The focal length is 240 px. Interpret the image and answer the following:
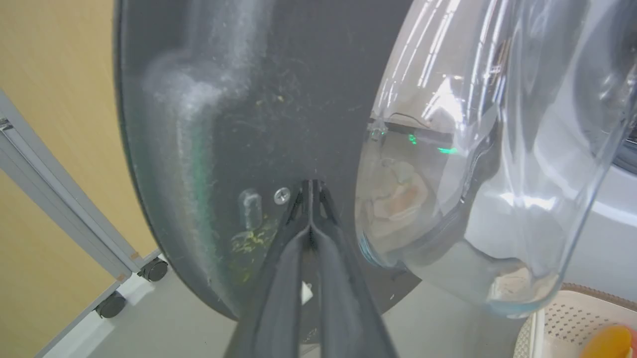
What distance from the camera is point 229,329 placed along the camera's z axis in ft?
1.828

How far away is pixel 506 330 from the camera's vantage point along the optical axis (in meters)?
0.476

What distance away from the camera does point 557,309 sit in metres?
0.411

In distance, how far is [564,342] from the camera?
424mm

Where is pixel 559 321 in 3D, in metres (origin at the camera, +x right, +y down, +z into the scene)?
(0.455, 0.279, 0.421)

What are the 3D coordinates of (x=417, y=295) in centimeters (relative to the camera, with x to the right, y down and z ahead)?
(23.9, 29.0, 56.5)

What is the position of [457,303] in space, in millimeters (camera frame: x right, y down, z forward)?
(319, 296, 535)

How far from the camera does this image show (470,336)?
480 millimetres

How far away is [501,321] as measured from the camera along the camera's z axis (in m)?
0.490

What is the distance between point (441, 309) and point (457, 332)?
53mm

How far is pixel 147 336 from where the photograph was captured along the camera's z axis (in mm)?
575

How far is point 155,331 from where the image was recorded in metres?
0.580

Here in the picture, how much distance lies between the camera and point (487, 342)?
466 millimetres
